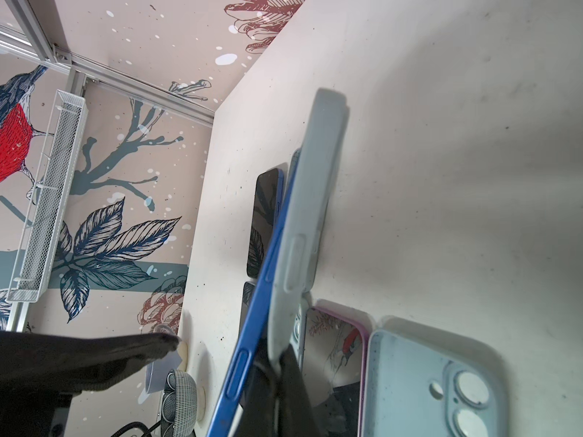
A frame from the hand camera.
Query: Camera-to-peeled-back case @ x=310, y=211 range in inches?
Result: 3.2 inches
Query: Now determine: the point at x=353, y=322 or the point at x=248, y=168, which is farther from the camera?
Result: The point at x=248, y=168
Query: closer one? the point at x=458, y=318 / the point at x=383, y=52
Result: The point at x=458, y=318
